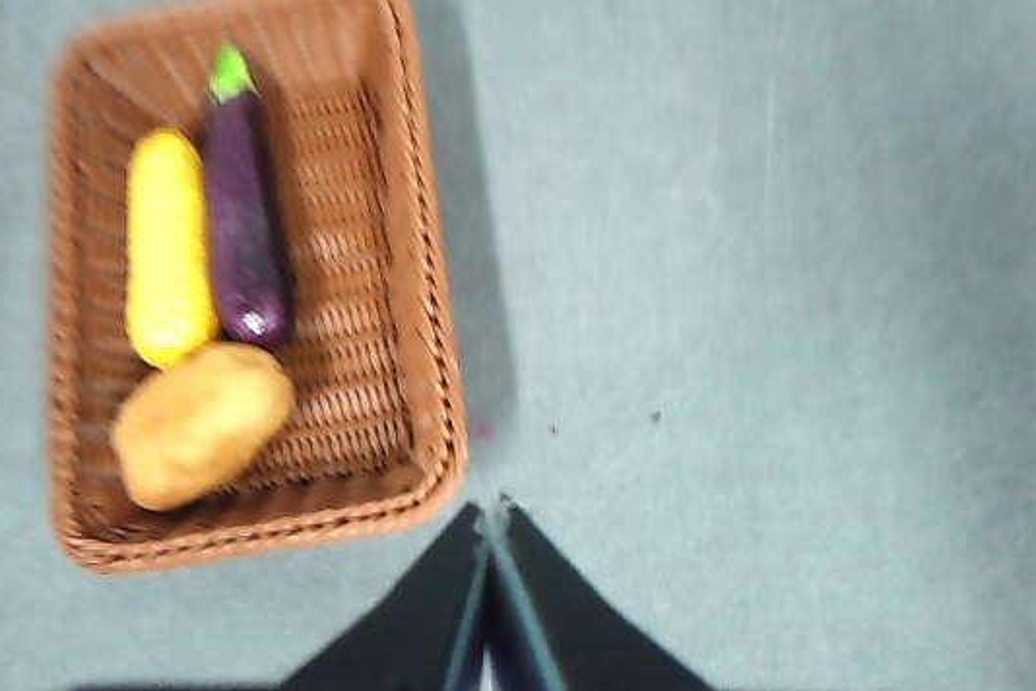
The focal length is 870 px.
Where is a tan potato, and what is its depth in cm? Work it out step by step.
Location: (198, 418)
Opposite edges: (120, 467), (285, 376)
Apparent size = sqrt((285 - 120)**2 + (467 - 376)**2) = 188 px
Real size ~ 8.2 cm
Depth = focal length * real size / apparent size = 870 * 8.2 / 188 = 37.9 cm
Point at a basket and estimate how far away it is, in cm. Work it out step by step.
Location: (365, 457)
Opposite edges: (51, 294), (440, 246)
Apparent size = sqrt((440 - 51)**2 + (294 - 246)**2) = 392 px
Real size ~ 19.0 cm
Depth = focal length * real size / apparent size = 870 * 19.0 / 392 = 42.2 cm
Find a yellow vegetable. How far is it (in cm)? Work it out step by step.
Location: (171, 321)
Opposite edges: (128, 251), (205, 243)
Apparent size = sqrt((205 - 128)**2 + (251 - 243)**2) = 77 px
Real size ~ 3.9 cm
Depth = focal length * real size / apparent size = 870 * 3.9 / 77 = 44.1 cm
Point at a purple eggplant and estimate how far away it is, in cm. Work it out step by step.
Location: (249, 272)
Opposite edges: (207, 201), (269, 191)
Apparent size = sqrt((269 - 207)**2 + (201 - 191)**2) = 63 px
Real size ~ 3.1 cm
Depth = focal length * real size / apparent size = 870 * 3.1 / 63 = 42.8 cm
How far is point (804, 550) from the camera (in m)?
0.42
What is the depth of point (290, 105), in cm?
50.1
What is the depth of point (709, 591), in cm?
41.9
